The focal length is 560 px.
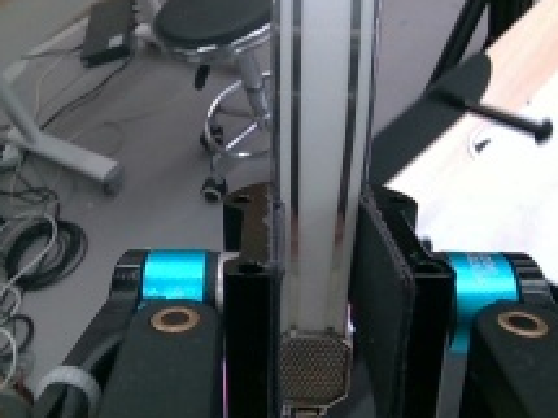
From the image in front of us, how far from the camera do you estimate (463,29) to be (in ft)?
4.411

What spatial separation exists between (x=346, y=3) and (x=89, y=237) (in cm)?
143.5

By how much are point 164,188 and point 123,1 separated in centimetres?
112.7

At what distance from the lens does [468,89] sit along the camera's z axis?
0.749 ft

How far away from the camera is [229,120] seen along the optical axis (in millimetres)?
1538

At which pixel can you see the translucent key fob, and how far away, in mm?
(328, 115), 84 mm

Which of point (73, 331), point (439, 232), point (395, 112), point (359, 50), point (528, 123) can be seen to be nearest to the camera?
point (359, 50)

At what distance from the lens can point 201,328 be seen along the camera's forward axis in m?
0.068

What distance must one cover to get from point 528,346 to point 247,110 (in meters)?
1.513

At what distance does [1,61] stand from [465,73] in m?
1.612

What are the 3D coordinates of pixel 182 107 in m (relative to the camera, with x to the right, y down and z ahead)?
(-0.294, -0.309, 1.704)

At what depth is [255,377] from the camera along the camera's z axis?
84 mm

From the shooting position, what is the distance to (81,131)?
5.779 ft

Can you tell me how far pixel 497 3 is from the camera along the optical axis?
138.7 centimetres

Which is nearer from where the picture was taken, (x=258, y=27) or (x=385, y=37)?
(x=258, y=27)

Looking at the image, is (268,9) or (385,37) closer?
(268,9)

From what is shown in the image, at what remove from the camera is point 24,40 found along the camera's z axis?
155.6cm

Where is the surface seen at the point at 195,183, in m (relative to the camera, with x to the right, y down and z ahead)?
(-0.218, -0.068, 1.462)
